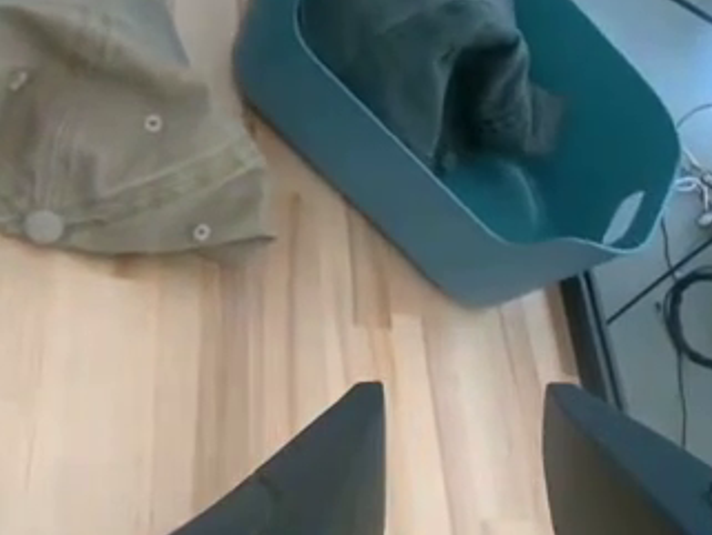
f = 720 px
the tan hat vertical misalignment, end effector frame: 0.010 m up.
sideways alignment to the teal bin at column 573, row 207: 0.111 m right.
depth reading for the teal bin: 0.518 m.
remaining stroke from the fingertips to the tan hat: 0.225 m.
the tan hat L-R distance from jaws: 0.171 m left.
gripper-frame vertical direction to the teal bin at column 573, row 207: Down.
